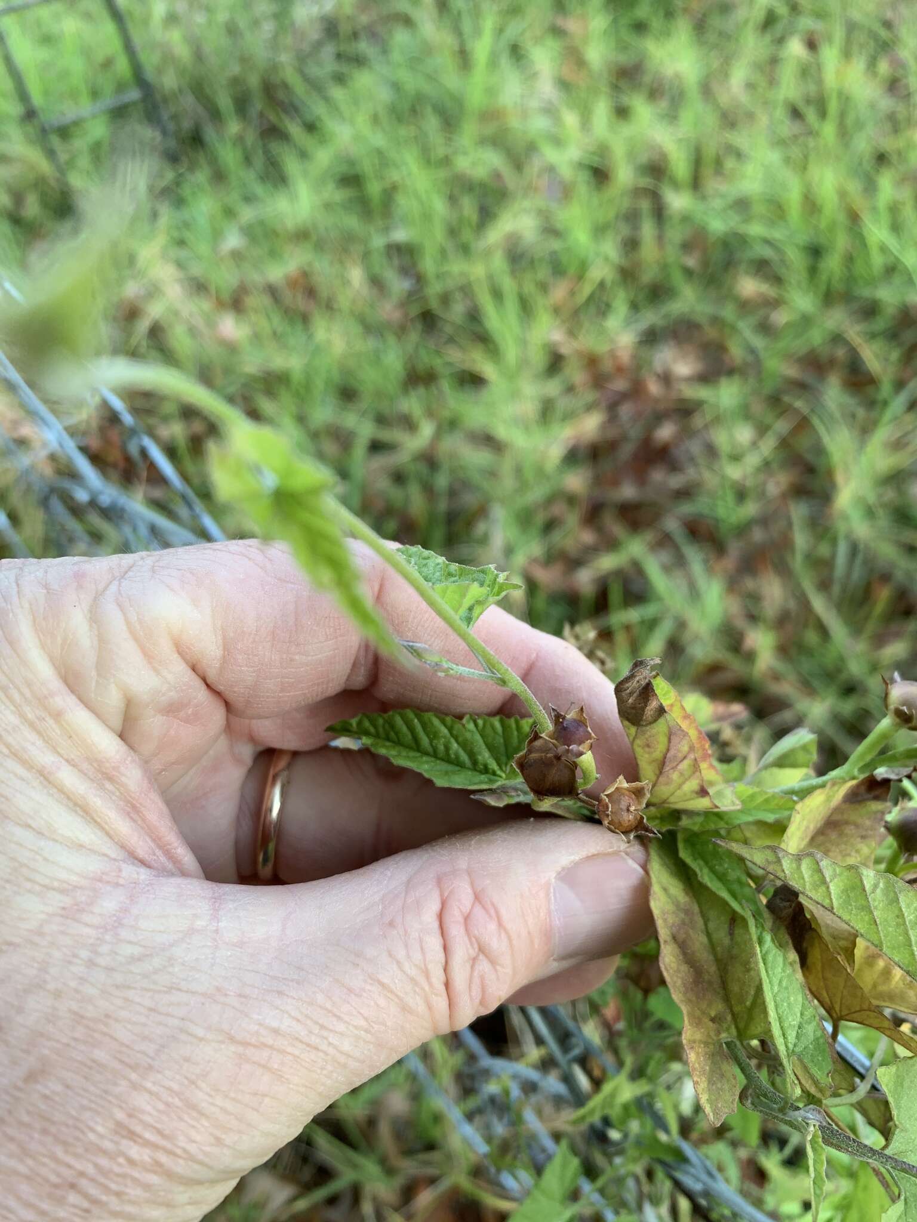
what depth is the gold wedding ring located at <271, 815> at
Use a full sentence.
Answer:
From where the picture was taken, the gold wedding ring located at <271, 815> is about 223 millimeters away.
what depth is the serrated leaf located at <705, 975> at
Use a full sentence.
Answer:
From where the picture was taken, the serrated leaf located at <705, 975> is about 174 millimeters away.
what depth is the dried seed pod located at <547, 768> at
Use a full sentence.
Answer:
From where the picture was taken, the dried seed pod located at <547, 768> is about 170 millimeters away.
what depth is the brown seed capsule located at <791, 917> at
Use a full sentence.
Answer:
From where the picture was taken, the brown seed capsule located at <791, 917> is about 177 millimeters away.
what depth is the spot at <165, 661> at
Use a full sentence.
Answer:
From where the picture was taken, the spot at <165, 661> is about 194 millimeters away.
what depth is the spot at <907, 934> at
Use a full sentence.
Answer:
From where the picture was taken, the spot at <907, 934> is about 162 millimeters away.
